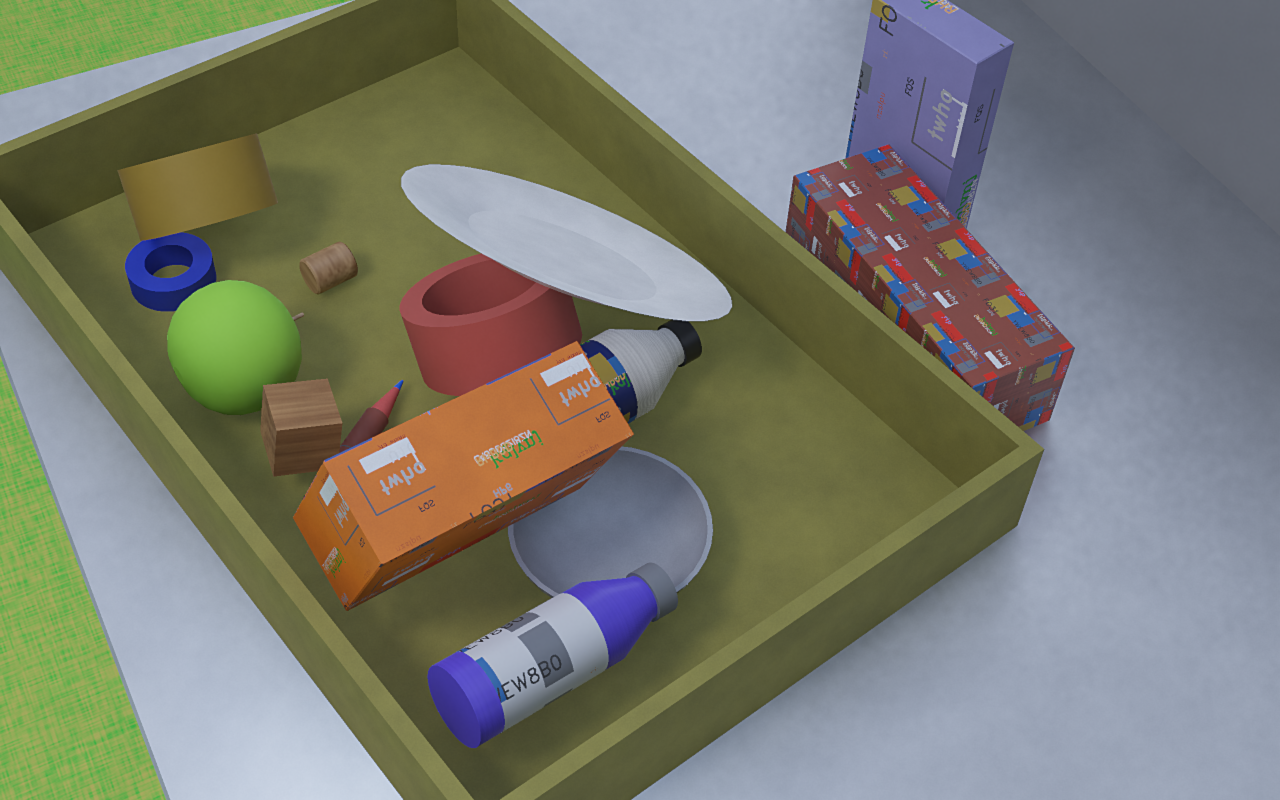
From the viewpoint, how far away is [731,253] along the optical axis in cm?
111.9

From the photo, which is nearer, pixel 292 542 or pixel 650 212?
pixel 292 542

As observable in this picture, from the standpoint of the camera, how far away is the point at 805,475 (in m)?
1.03

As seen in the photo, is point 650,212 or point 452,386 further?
point 650,212

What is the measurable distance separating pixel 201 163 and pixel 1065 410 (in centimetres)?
58.1

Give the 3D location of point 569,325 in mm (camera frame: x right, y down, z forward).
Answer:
(-43, -46, 1015)

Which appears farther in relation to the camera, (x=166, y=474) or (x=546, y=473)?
(x=166, y=474)

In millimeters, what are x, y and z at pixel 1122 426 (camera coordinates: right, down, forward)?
(313, 17, 1074)

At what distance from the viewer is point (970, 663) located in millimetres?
952

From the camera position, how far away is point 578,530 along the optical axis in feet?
3.26

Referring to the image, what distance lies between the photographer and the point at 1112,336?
3.697ft

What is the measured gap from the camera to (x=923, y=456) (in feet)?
3.44

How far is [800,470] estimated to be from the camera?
1.04 meters

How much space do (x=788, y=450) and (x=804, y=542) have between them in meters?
0.07

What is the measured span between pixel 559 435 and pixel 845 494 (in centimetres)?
22.6

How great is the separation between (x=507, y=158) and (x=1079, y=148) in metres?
0.43

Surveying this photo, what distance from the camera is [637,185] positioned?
117.8cm
